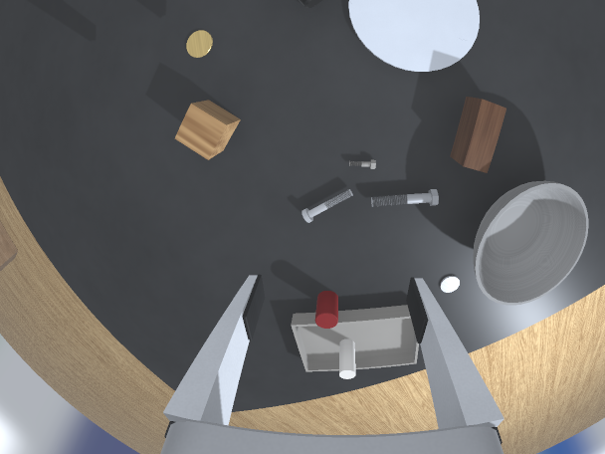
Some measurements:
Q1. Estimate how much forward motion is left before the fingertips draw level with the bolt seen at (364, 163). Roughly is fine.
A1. 115 millimeters

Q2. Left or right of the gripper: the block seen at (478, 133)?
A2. Right

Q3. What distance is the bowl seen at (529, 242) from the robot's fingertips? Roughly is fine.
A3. 224 millimeters

